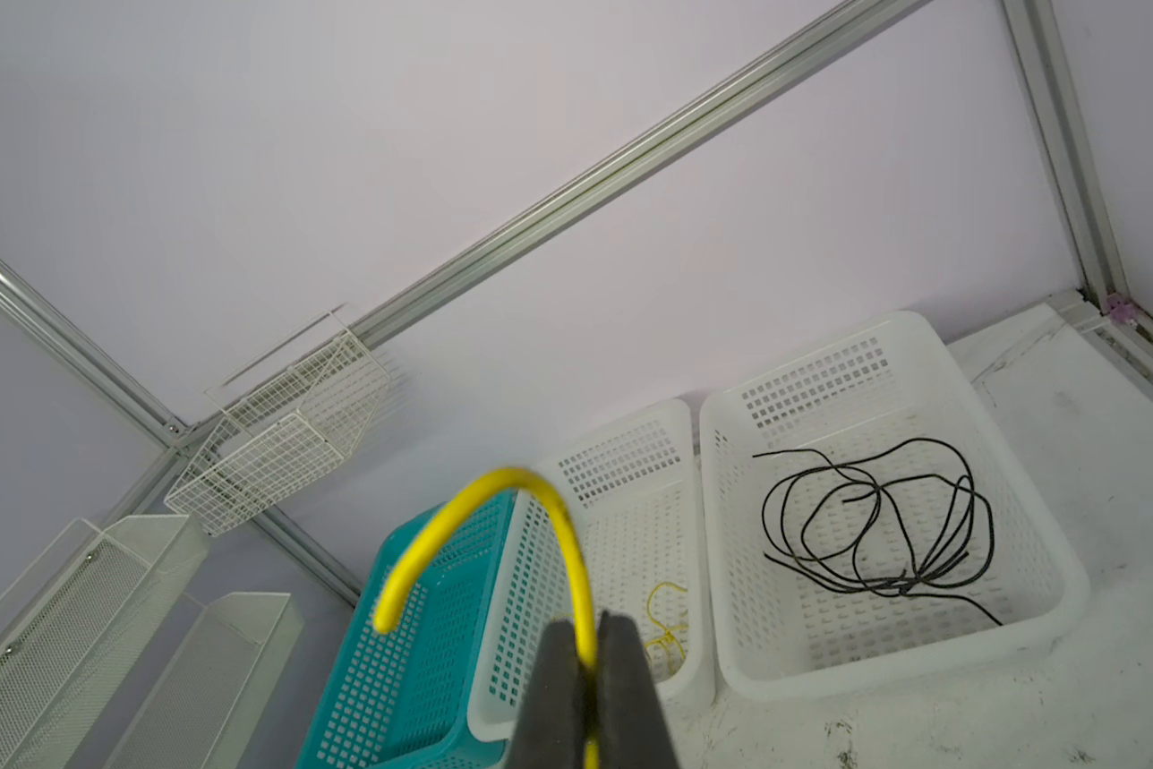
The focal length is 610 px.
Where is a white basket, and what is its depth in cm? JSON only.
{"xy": [877, 387], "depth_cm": 69.3}
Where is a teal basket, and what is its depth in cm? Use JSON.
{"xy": [388, 738], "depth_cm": 78.1}
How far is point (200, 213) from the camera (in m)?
0.753
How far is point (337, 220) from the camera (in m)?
0.741
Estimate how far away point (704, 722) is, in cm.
57.1
